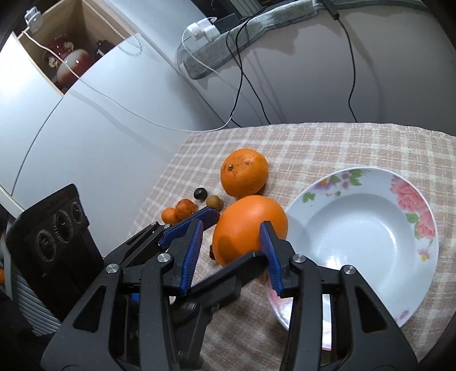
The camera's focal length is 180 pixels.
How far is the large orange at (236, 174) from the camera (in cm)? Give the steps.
Real size ≈ 6.8 cm
Endpoints: (220, 179), (267, 165)
Apparent size = √((267 − 220)² + (179 − 165)²) = 49 px
Distance from the camera = focal length × real size / apparent size = 180 × 6.8 / 49 = 25.0 cm
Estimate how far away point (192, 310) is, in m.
0.062
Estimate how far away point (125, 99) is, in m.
0.392
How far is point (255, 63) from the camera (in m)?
0.358
